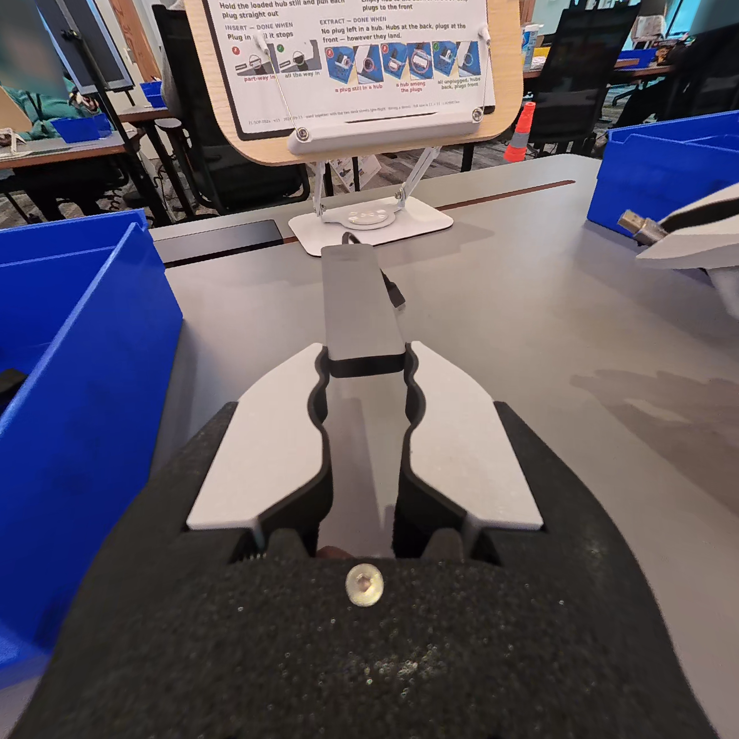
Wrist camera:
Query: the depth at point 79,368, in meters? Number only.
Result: 0.145
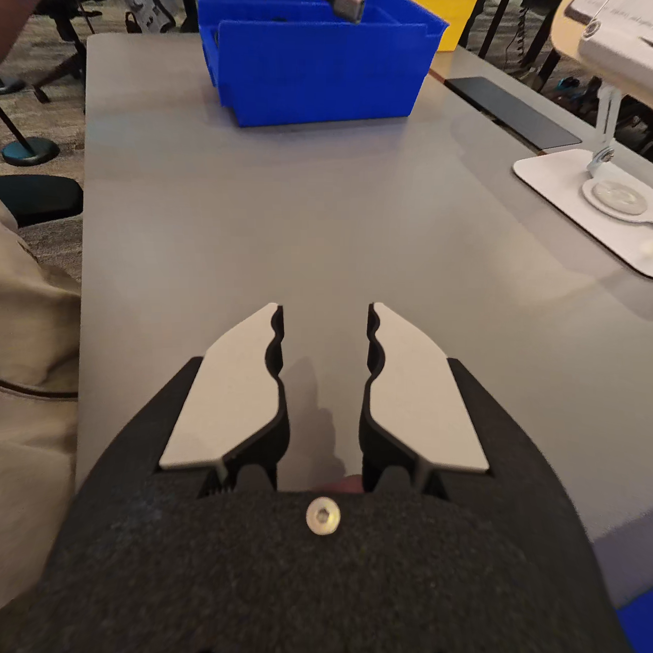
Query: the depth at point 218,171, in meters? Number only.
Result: 0.320
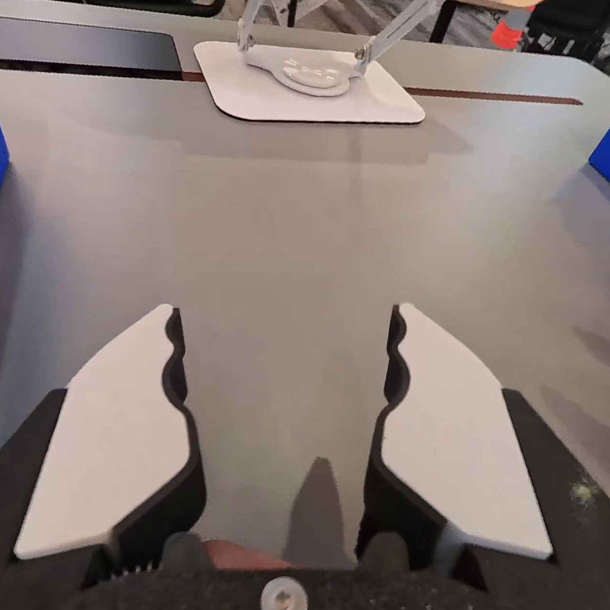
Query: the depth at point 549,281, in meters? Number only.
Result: 0.297
